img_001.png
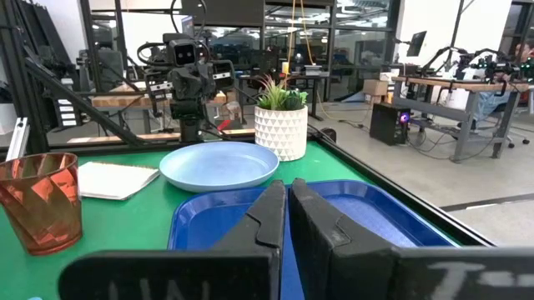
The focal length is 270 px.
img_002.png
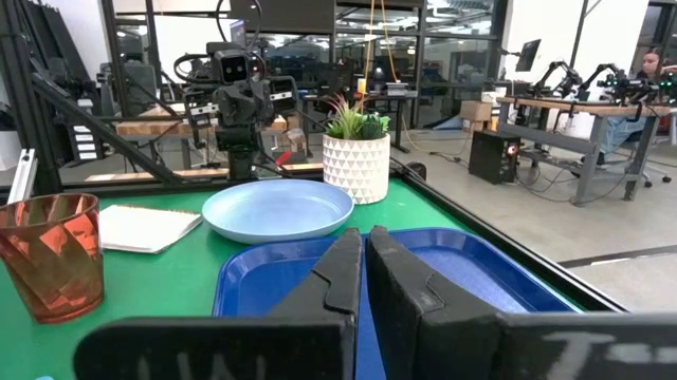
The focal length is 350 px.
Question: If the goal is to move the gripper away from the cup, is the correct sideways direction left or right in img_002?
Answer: right

